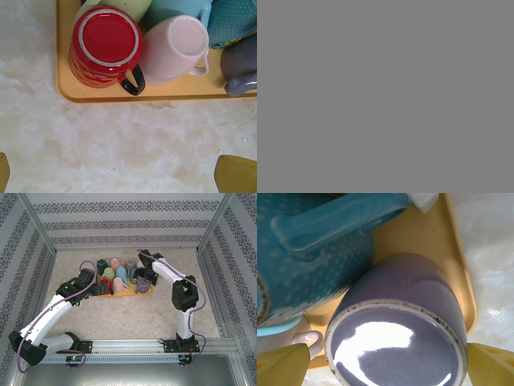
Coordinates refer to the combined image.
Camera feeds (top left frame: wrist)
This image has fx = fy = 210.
1. To center the gripper on the yellow tray at (62,65), go left or right?
Left!
2. What lateral offset separates the red mug at (106,47) from the gripper's fingertips?
Just about 0.007 m left.
3. How far does the hand need to go straight ahead to be even with the yellow tray at (62,65)?
0.218 m ahead.
